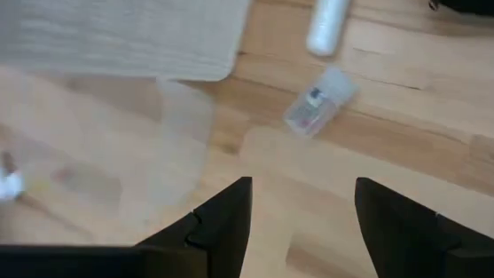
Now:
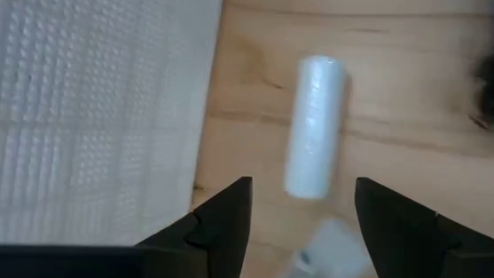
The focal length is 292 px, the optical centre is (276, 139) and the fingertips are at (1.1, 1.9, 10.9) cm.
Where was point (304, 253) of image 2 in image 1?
[313, 91]
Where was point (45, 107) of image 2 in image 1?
out of view
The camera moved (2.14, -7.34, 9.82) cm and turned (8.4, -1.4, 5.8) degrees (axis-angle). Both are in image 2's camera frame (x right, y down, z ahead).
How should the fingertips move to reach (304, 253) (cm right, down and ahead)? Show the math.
In image 1: (313, 91)
Lens distortion: small
With the camera's turn undone = (313, 91) rotated by (-8.4, 1.4, -5.8) degrees = (317, 130)
Shift in y = 130 - 253 = -123 px
Pixels from centre = 130 - 139 = -9 px
Depth = (focal length * move down - pixels from centre * move ahead) / shift = (292 * (-7.34) - (-9) * 9.82) / (-123) = (-2143.28 - (-88.38)) / (-123) = -2054.9 / (-123) = 16.7 cm
Right of the camera = (x - centre x) * depth / focal length = (304 - 276) * 16.7 / 292 = 1.6 cm
Down from the camera = (y - centre y) * depth / focal length = (253 - 139) * 16.7 / 292 = 6.5 cm
Offset = (right, down, depth) - fingertips = (1.6, 6.5, 16.7) - (1.1, 1.9, 10.9) = (0.5, 4.6, 5.8) cm
Between the fingers? no
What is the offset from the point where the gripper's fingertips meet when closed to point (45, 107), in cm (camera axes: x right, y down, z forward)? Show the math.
In image 1: out of view, so can't triangulate
Depth by eye ≈ 10.4 cm
Right of the camera = (x - centre x) * depth / focal length = (45 - 276) * 10.4 / 292 = -8.2 cm
Down from the camera = (y - centre y) * depth / focal length = (107 - 139) * 10.4 / 292 = -1.1 cm
Offset = (right, down, depth) - fingertips = (-8.2, -1.1, 10.4) - (1.1, 1.9, 10.9) = (-9.3, -3.0, -0.5) cm
Between the fingers? no
